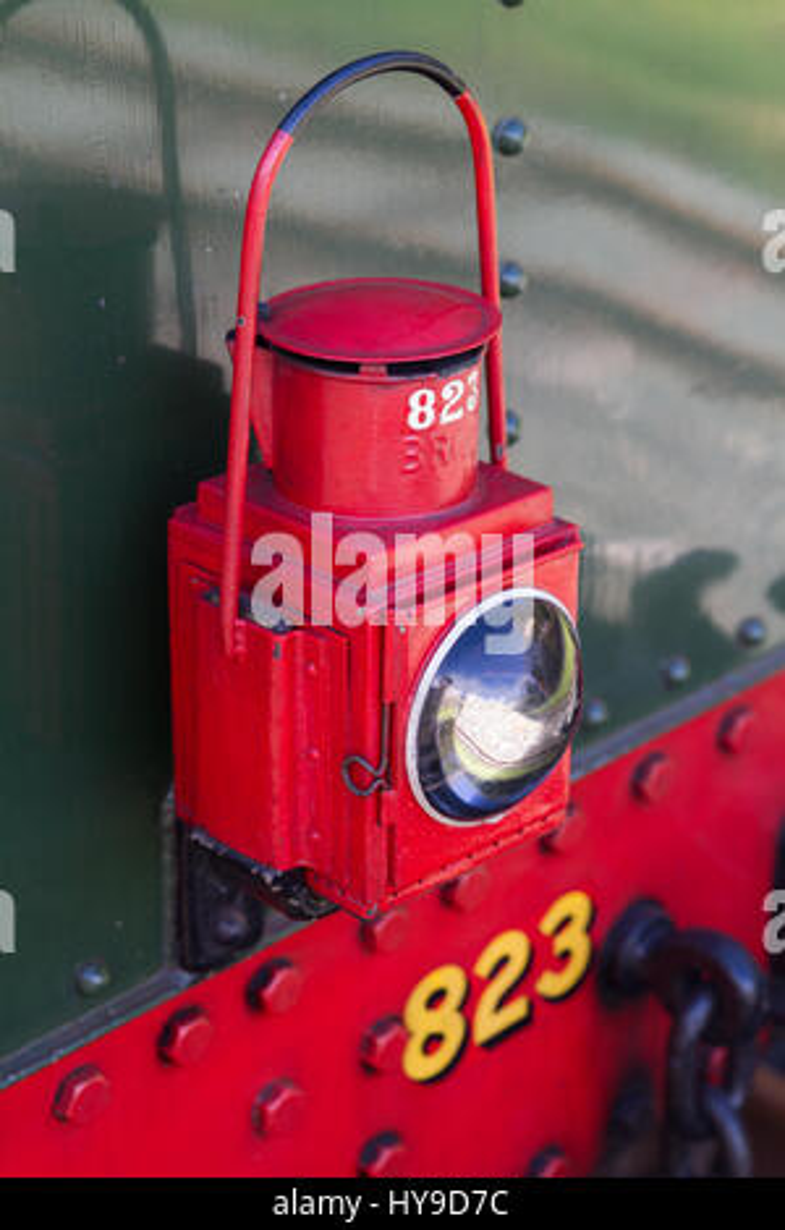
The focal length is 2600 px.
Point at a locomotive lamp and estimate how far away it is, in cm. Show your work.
Pixel: (391, 642)
Opposite edges: (367, 909), (383, 53)
Span in the image = sqrt((383 - 367)^2 + (909 - 53)^2) = 856 px
Actual span: about 39.5 cm
Depth = focal length * actual span / span in the image = 2600 * 39.5 / 856 = 120.0 cm
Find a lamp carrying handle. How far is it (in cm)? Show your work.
Pixel: (252, 283)
Opposite edges: (226, 650), (430, 58)
Span in the image = sqrt((430 - 226)^2 + (650 - 58)^2) = 626 px
Actual span: about 27.3 cm
Depth = focal length * actual span / span in the image = 2600 * 27.3 / 626 = 113.4 cm
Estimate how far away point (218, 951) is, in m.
1.354
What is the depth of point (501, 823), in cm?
127.8
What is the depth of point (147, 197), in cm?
118.8
